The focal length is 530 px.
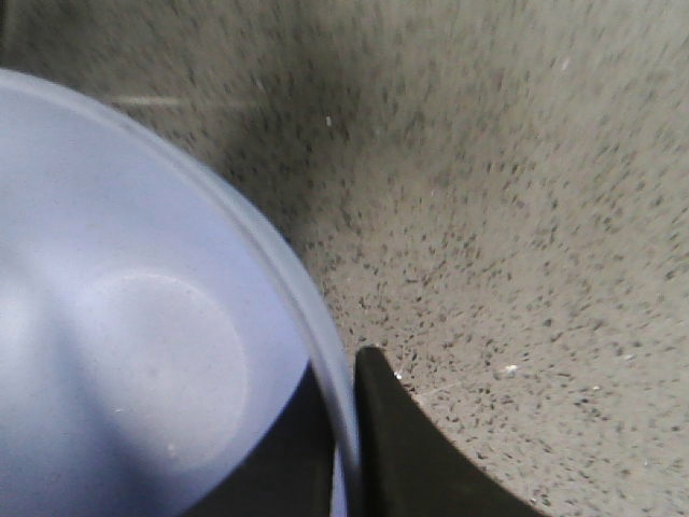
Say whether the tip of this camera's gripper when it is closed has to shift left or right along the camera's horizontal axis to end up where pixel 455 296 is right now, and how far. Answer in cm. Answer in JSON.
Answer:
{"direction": "right", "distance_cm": 4.1}

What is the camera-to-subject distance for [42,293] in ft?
0.49

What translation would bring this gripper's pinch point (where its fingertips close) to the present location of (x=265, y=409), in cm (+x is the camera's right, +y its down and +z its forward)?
(-2.4, 1.3, 2.8)

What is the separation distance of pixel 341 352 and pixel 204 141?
0.448ft

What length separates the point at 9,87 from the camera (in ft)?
0.34

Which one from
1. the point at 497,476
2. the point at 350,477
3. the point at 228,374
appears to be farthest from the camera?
the point at 497,476

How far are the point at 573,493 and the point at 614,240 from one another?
9.6cm

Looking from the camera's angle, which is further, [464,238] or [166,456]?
[464,238]

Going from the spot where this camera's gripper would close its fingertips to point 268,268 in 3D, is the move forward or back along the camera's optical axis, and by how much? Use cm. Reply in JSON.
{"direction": "back", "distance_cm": 1.8}

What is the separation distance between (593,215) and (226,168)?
0.14m

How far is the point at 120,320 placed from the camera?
0.498 feet

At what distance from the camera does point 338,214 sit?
0.691ft

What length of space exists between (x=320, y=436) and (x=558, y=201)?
0.16m

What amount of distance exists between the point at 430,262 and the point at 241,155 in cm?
8.7

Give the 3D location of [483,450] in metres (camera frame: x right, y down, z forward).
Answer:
(0.052, 0.078, 0.203)

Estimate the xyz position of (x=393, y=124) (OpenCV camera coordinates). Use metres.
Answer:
(0.018, -0.049, 0.212)

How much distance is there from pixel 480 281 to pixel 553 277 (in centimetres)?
2.8

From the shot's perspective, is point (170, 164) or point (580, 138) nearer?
point (170, 164)

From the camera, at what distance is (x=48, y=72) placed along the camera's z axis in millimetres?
225

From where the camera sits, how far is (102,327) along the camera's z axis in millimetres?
152

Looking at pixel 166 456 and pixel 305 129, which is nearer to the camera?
pixel 166 456

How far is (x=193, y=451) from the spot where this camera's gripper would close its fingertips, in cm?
6.2

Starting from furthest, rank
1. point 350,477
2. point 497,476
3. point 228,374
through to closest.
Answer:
point 497,476 → point 228,374 → point 350,477

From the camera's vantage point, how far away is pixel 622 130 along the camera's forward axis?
205mm

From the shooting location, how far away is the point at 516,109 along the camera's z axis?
209mm

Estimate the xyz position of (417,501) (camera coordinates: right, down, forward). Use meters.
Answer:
(0.008, 0.030, 0.063)

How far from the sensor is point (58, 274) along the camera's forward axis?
149 mm
